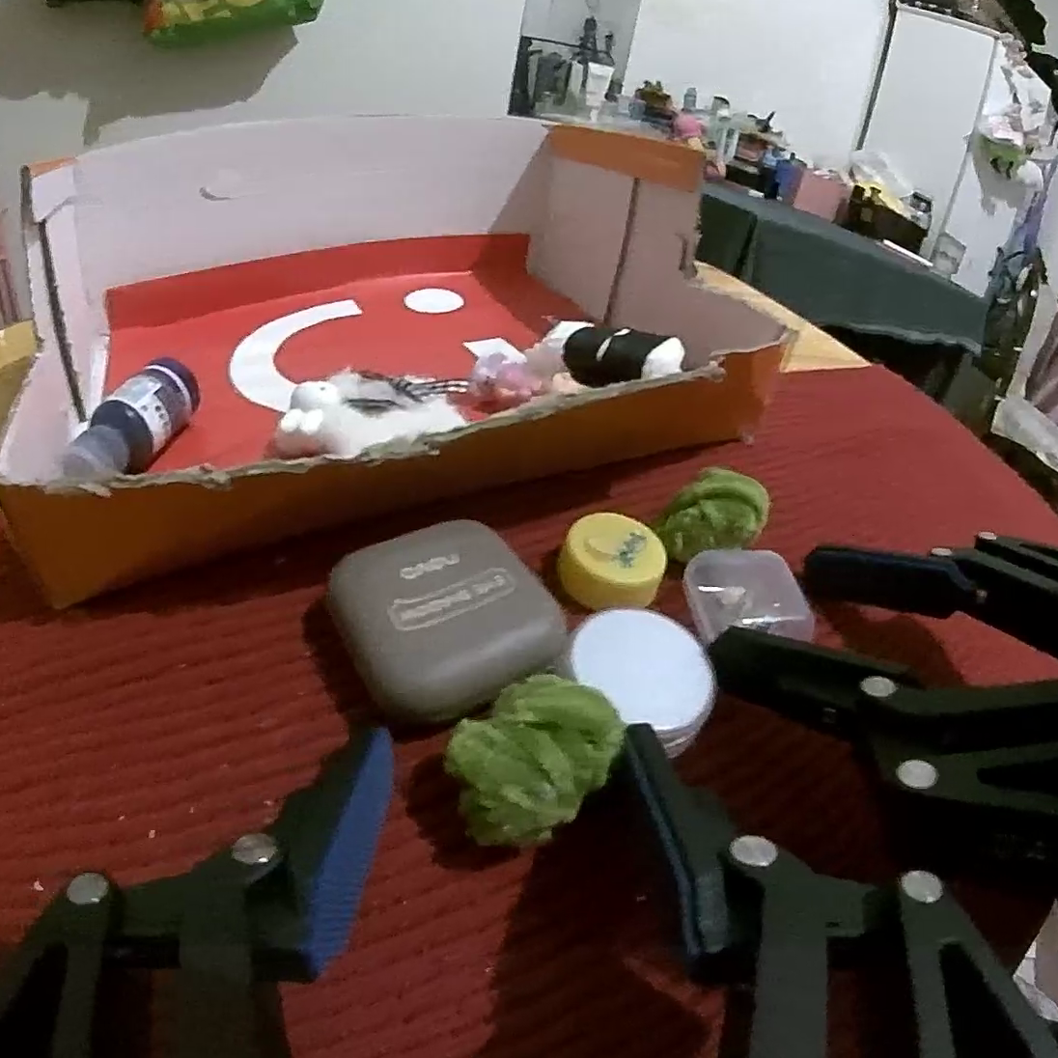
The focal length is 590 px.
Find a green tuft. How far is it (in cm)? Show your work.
Pixel: (535, 767)
Endpoints: (461, 812), (610, 703)
Span in the image = sqrt((610 - 461)^2 + (812 - 703)^2) = 185 px
Real span ≈ 3.4 cm
Depth = focal length * real span / span in the image = 590 * 3.4 / 185 = 10.8 cm
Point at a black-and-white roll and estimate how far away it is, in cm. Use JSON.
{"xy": [614, 353], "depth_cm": 21.9}
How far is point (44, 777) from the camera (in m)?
0.103
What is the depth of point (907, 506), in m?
0.231
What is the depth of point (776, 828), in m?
0.121
